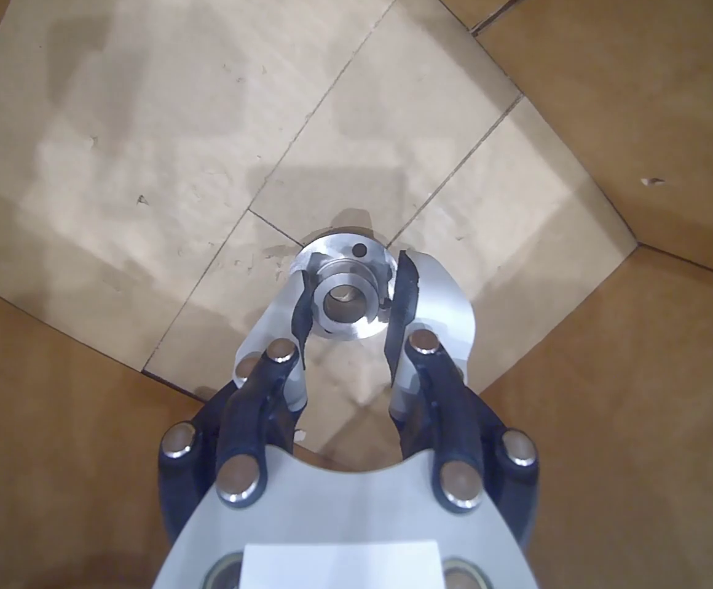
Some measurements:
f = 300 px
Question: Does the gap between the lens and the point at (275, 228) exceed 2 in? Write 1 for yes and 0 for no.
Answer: 1

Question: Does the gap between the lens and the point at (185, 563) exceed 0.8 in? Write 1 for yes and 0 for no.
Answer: 1

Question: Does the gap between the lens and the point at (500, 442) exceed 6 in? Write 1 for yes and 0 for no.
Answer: 0

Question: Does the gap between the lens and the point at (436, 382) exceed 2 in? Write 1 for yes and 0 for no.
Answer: 1

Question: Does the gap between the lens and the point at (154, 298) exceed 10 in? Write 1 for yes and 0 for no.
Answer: 0

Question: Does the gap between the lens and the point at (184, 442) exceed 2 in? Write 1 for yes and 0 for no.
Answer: 1

